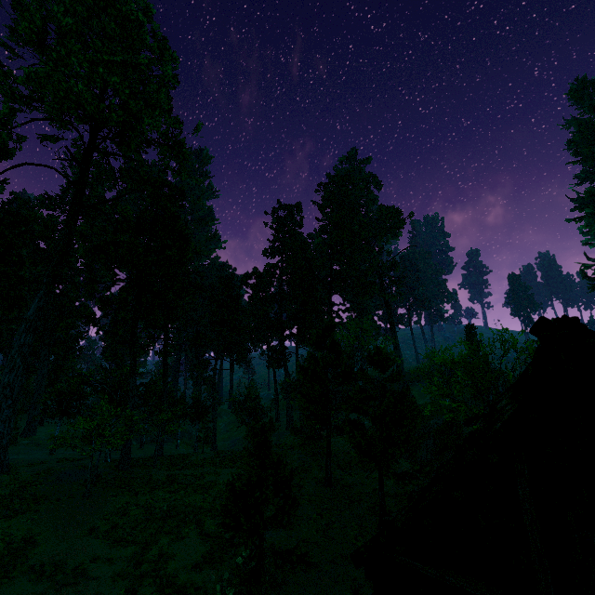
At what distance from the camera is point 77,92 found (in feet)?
74.4

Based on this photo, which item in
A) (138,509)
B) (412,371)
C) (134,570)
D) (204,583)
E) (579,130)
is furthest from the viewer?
(579,130)

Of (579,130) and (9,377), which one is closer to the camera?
(9,377)

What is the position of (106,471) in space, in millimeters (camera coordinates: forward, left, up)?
(22781, 14630, -13348)

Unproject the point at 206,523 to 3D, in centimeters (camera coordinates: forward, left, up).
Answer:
(1650, 503, -1256)

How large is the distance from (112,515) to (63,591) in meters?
6.47

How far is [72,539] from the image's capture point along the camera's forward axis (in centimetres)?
1514

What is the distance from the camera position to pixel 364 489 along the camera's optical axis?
2061 centimetres

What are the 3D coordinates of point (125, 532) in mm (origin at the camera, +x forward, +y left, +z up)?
(15742, 9126, -12422)

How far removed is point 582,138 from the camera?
65.6m

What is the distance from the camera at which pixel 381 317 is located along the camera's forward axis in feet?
262

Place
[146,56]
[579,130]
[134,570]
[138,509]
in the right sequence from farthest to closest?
[579,130] > [146,56] > [138,509] > [134,570]

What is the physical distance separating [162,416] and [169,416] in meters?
1.22

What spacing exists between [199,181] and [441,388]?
1268 inches

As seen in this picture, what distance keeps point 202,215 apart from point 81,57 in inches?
1883

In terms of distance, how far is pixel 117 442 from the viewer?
61.5ft

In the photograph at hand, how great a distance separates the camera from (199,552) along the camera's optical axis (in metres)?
13.7

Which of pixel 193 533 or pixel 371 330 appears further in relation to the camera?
pixel 371 330

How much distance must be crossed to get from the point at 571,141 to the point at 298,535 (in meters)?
93.4

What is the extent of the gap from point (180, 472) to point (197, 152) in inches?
3096

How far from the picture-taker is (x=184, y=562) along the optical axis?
12.9 meters

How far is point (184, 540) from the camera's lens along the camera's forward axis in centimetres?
1475

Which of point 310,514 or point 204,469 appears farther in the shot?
point 204,469
